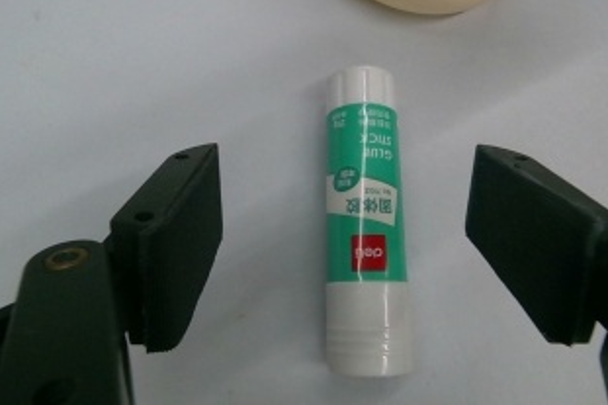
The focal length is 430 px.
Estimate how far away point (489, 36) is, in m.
0.190
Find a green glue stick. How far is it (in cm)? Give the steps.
Position in the image: (366, 290)
Edge pixels: (369, 67), (369, 376)
Size in pixels = 376 − 67 = 309 px
Physical size ≈ 9.7 cm
Distance = focal length × physical size ÷ size in pixels = 430 × 9.7 ÷ 309 = 13.5 cm
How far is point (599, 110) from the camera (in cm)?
19.0
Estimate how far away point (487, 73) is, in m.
0.184
